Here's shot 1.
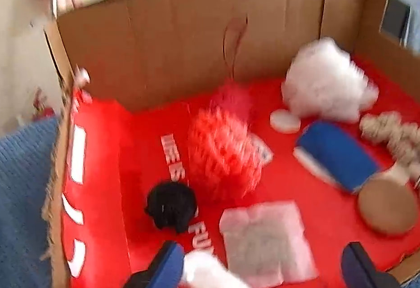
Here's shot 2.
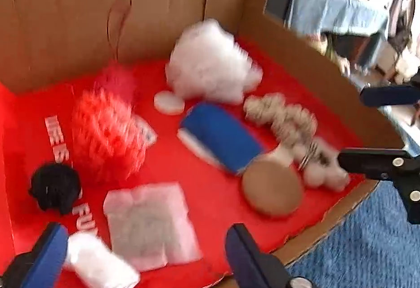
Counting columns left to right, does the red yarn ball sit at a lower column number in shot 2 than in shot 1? Yes.
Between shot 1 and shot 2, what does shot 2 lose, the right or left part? Left.
